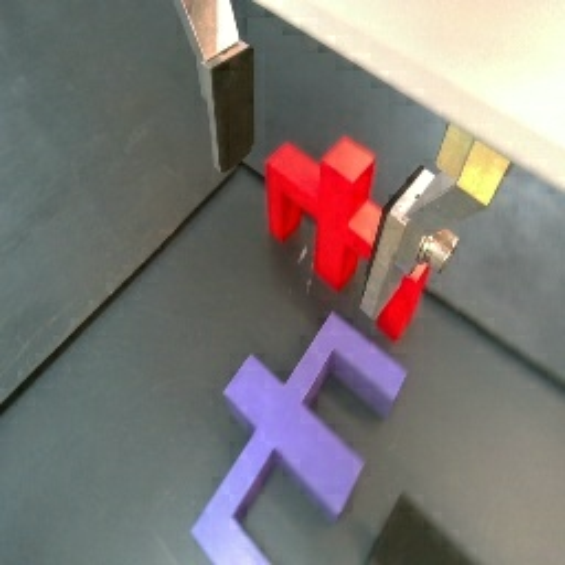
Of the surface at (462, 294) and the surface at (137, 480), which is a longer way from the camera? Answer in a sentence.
In terms of distance to the camera, between the surface at (462, 294) and the surface at (137, 480) the larger belongs to the surface at (462, 294).

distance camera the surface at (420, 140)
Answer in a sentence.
The surface at (420, 140) has a depth from the camera of 31.8 centimetres.

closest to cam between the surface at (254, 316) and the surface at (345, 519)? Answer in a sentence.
Of the surface at (254, 316) and the surface at (345, 519), nearest the camera position is the surface at (345, 519).

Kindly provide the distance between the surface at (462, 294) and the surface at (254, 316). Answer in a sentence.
From the surface at (462, 294) to the surface at (254, 316) it is 18.6 centimetres.

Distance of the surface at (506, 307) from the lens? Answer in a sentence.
Measured from the camera, the surface at (506, 307) is 28.9 centimetres away.

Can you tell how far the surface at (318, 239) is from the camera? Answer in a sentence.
The surface at (318, 239) sits 31.3 centimetres from the camera.

